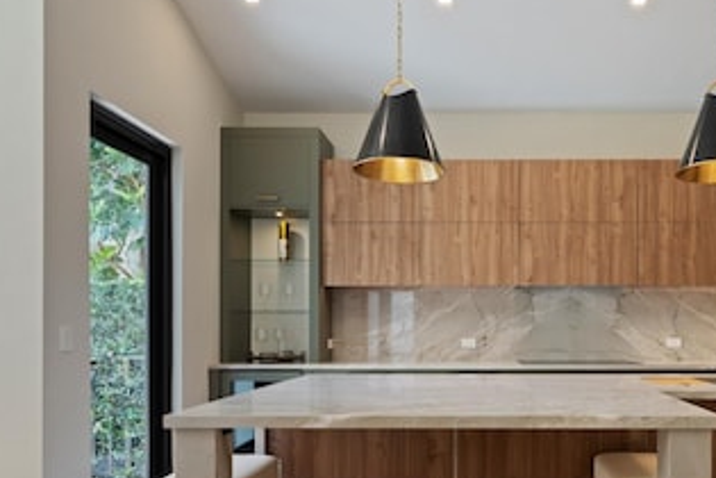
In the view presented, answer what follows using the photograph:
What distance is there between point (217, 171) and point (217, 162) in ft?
0.20

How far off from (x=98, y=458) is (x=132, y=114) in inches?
71.8

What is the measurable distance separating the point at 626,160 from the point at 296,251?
2.44 m

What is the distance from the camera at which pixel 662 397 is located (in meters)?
2.34

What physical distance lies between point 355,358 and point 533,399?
3343 mm

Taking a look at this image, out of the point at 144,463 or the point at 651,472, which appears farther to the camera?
the point at 144,463

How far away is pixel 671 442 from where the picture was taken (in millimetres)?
1916

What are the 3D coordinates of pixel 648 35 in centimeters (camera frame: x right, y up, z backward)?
(182, 127, -449)

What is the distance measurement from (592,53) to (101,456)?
379 centimetres

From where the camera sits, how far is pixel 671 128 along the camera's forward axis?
524 cm

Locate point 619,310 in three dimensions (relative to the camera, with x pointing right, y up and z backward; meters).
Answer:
(1.97, -0.53, -5.27)

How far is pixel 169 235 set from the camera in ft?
15.3

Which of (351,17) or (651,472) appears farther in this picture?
(351,17)

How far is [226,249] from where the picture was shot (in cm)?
528

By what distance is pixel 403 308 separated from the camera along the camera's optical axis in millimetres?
5507

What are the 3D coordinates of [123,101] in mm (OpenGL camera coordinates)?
(-1135, 668, -3978)

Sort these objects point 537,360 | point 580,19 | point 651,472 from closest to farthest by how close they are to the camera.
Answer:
1. point 651,472
2. point 580,19
3. point 537,360

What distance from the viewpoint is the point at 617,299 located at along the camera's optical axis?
5.28 meters

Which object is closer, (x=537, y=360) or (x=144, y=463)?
(x=144, y=463)

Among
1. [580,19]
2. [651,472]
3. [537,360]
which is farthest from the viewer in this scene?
[537,360]

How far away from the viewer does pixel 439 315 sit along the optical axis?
5.48 meters

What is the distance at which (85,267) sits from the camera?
3554mm

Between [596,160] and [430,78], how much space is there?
1.29 metres
